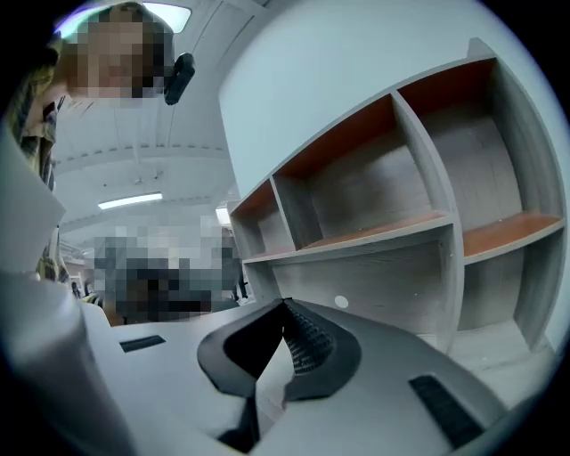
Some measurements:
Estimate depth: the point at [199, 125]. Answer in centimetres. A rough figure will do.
About 137 centimetres.
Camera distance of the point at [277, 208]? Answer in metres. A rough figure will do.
About 0.53 metres.
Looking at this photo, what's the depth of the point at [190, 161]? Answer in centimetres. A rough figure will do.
About 181 centimetres.
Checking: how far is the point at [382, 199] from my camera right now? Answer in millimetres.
About 276 millimetres.
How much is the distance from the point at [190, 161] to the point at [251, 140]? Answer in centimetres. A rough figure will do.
About 202 centimetres.
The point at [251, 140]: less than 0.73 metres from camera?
Yes.
